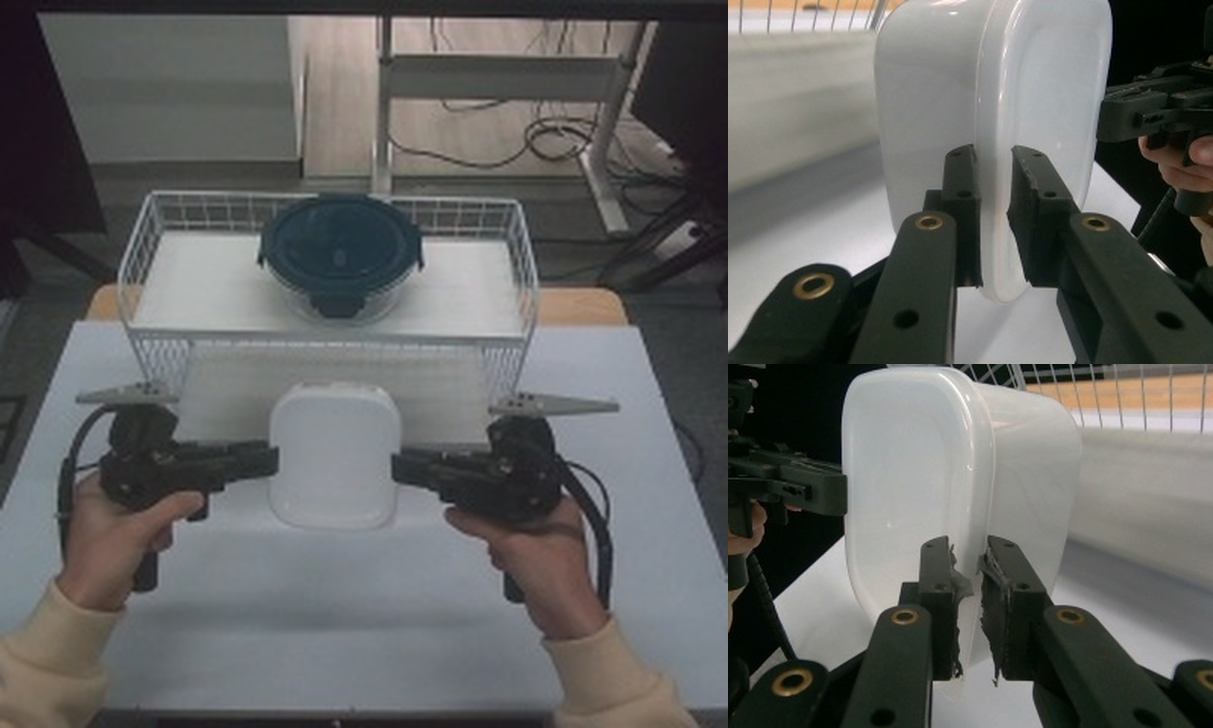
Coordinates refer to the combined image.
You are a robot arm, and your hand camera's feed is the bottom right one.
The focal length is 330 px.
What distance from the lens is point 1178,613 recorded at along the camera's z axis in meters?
0.26

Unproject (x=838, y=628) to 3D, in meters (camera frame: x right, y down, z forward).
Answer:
(-0.164, 0.102, 0.392)

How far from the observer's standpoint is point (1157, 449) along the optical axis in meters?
0.35

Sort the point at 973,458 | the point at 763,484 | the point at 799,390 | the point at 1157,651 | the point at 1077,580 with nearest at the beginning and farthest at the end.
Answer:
the point at 973,458 < the point at 763,484 < the point at 1157,651 < the point at 1077,580 < the point at 799,390

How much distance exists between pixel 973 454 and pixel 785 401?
3.555 ft

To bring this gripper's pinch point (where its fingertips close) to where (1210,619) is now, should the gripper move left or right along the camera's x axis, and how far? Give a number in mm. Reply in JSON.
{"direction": "right", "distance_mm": 170}

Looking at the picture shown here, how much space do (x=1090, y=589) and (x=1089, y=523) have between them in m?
0.07

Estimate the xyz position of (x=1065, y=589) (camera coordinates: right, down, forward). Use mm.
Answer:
(85, 39, 308)

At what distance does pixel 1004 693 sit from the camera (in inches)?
10.56

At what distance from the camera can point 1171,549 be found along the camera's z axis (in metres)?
0.28

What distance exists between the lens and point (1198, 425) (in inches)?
13.73

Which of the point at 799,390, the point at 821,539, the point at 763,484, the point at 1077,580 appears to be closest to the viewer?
the point at 763,484

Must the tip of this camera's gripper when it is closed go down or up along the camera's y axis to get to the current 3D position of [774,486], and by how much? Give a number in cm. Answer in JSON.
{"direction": "up", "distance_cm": 4.0}

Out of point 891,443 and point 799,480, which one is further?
point 799,480

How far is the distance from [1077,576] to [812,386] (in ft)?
3.35

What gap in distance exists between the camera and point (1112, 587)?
0.29m

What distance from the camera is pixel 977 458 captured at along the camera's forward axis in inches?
3.58

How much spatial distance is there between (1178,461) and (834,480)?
0.31 metres

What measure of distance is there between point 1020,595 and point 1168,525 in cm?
27.0

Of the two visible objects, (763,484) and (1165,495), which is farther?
(1165,495)

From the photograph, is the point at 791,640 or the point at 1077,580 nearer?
the point at 1077,580

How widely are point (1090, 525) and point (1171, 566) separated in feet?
0.26

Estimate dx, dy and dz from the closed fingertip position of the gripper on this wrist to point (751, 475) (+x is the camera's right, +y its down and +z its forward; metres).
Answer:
(-0.121, -0.046, 0.060)

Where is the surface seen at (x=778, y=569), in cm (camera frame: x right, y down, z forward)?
(-73.5, 9.0, 119.7)

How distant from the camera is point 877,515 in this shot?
0.559 ft

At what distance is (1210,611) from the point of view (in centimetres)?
25.0

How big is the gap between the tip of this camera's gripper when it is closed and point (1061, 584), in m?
0.22
